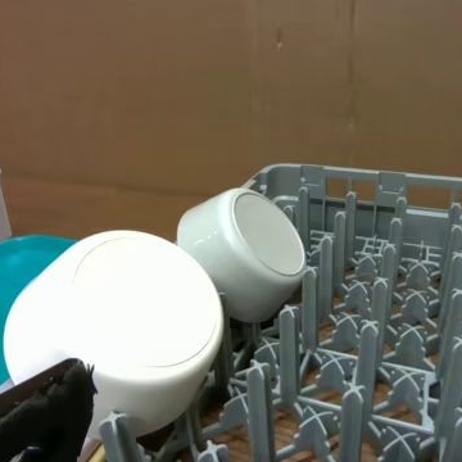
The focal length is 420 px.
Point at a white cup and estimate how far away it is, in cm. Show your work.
Position in the image: (117, 308)
Endpoints: (40, 275), (198, 387)
Apparent span = sqrt((198 - 40)^2 + (387 - 275)^2) = 194 px
True span: about 10.3 cm
Distance = focal length * true span / apparent span = 420 * 10.3 / 194 = 22.3 cm
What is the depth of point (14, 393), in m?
0.07
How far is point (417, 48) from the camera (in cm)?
52.0
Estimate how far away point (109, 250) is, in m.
0.23
